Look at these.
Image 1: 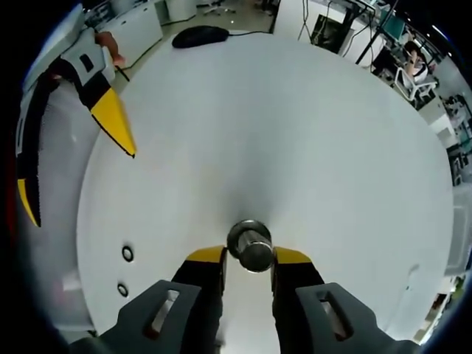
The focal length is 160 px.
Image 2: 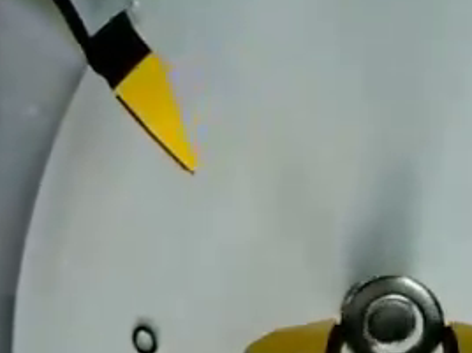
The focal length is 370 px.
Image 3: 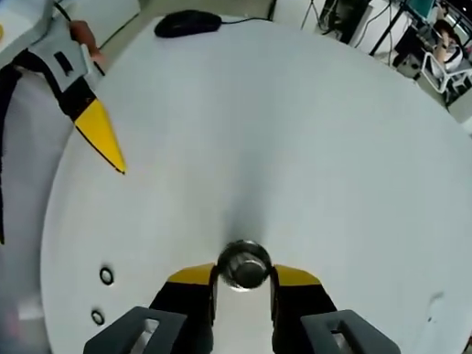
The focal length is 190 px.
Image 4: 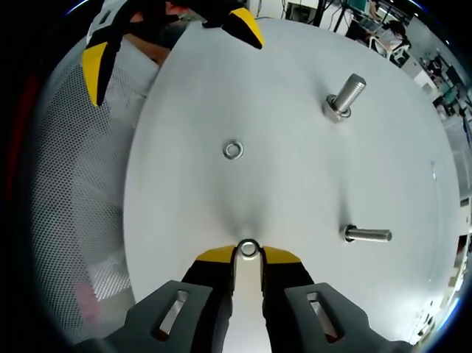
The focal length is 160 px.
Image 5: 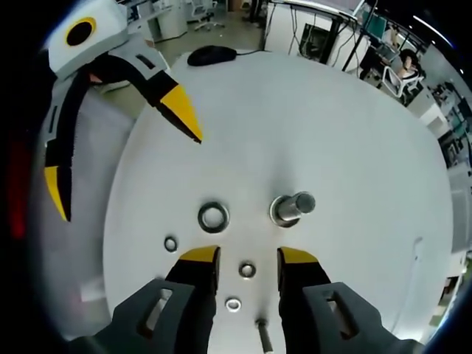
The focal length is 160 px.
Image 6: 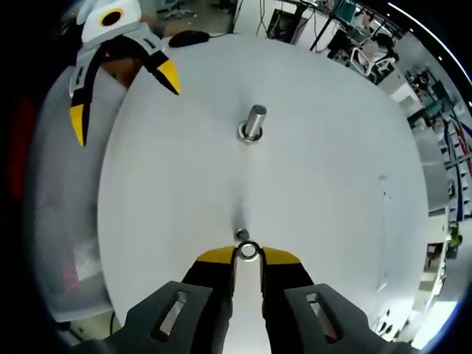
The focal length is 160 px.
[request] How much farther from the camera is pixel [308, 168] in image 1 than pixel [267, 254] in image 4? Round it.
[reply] 6 centimeters.
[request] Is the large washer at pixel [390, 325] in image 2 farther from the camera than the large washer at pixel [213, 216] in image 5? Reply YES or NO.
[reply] NO.
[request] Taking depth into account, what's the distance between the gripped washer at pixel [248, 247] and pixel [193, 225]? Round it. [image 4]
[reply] 5 centimeters.
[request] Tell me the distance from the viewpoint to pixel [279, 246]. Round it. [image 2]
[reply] 20 centimeters.
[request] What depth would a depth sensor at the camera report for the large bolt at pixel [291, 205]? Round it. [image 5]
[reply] 12 centimeters.
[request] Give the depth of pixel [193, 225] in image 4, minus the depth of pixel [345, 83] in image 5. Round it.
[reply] -14 centimeters.
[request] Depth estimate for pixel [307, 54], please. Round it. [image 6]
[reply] 34 centimeters.
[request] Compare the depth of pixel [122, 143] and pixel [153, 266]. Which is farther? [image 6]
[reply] Pixel [122, 143].
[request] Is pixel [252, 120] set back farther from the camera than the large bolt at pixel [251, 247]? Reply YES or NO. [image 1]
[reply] YES.
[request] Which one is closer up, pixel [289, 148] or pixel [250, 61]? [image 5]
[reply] Pixel [289, 148].
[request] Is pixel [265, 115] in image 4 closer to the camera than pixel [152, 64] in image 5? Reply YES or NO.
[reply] NO.
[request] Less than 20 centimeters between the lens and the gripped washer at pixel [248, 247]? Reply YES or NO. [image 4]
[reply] YES.
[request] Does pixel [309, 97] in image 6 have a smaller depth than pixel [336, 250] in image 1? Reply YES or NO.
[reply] NO.
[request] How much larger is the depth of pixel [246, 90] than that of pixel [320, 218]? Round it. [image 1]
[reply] 3 centimeters.
